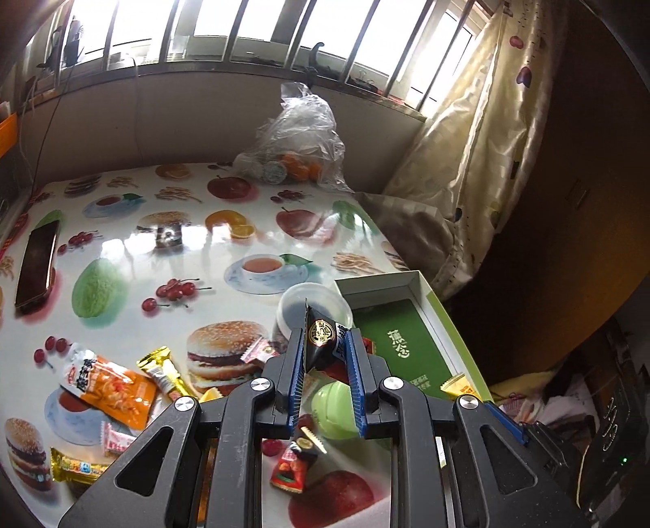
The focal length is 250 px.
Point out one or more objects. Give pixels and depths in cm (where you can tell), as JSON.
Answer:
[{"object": "black snack packet", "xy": [323, 343], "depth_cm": 10.9}, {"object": "jar", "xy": [318, 305]}, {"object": "table", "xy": [134, 244], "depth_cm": 27.1}]

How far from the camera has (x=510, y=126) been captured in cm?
44.4

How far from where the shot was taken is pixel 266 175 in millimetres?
455

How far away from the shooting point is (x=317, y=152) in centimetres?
42.1

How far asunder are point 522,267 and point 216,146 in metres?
1.018

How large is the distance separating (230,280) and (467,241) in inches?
23.69

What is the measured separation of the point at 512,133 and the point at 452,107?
0.198 meters

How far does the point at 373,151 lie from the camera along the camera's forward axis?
652mm

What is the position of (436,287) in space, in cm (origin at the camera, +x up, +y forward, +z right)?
(-4.0, 64.1, 31.5)

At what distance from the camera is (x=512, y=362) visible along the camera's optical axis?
735mm

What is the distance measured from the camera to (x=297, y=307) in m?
0.222

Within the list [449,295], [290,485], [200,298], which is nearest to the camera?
[290,485]

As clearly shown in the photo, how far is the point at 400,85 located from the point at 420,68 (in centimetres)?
9.3

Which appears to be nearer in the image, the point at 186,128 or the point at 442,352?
the point at 442,352

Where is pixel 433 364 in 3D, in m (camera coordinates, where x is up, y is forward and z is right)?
(-0.120, 0.291, 0.145)

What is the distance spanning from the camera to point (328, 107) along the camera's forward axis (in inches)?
14.55

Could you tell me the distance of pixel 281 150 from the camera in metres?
0.422

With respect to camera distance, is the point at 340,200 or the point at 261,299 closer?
the point at 261,299
